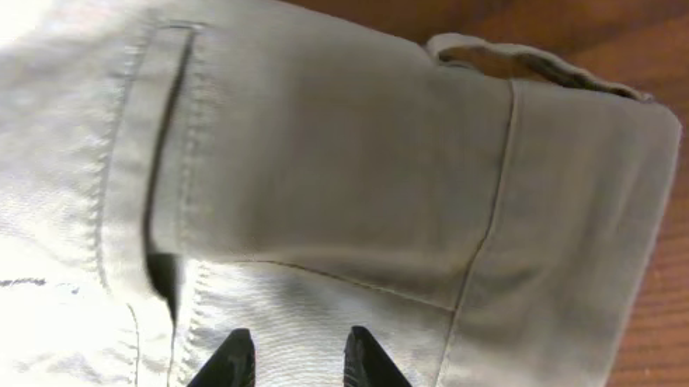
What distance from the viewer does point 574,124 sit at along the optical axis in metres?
0.134

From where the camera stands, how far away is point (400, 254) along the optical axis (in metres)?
0.132

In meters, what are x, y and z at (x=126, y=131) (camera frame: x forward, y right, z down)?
(0.130, -0.065, -0.019)

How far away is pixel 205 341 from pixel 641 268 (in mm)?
126

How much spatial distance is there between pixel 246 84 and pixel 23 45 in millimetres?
75

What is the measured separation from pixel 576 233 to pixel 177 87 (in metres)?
0.123

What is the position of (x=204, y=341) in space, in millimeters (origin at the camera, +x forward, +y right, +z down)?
(126, -40, 42)

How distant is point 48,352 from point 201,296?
2.09 inches

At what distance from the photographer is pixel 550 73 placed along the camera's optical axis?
0.442ft

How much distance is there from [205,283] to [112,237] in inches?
1.27

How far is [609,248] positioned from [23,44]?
0.188 meters

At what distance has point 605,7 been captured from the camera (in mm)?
134

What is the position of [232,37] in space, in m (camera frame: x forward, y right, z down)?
(0.131, -0.033, -0.046)

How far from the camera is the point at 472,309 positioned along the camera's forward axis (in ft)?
0.438

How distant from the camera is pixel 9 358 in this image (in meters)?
0.130

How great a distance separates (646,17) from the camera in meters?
0.133

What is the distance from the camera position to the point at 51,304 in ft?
0.419

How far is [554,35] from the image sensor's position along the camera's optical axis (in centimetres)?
13.5
